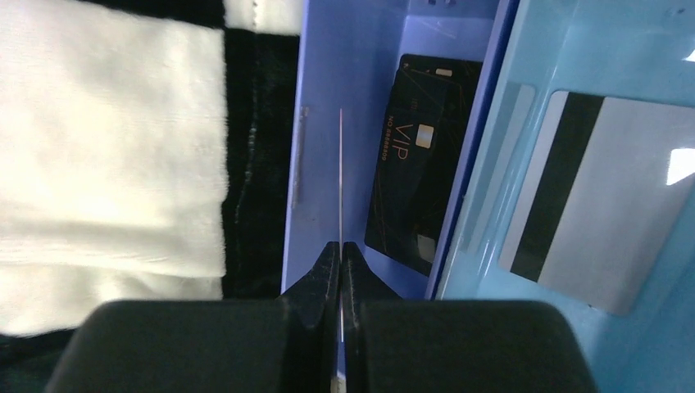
Point column 138, row 120 appears at a camera distance of 13 cm.
From where the picture was taken, point column 335, row 260 is about 12 cm away.
The z-distance from the camera to point column 168, row 77 is 12 cm.
Point column 548, row 240 lies at roughly 16 cm from the camera.
The photo places point column 479, row 97 at a depth of 10 cm.
The distance from the camera to point column 193, row 315 is 3 cm.
